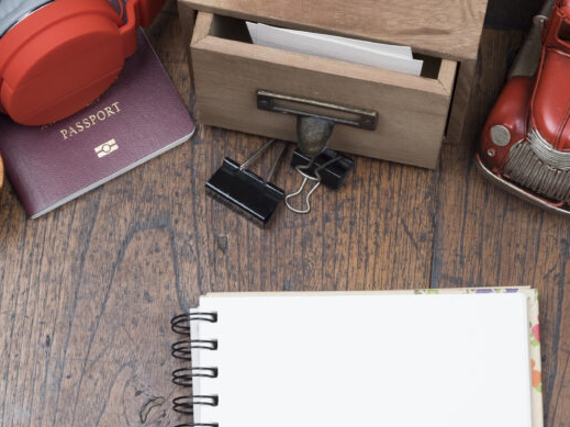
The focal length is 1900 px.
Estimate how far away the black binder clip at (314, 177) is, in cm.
87.8
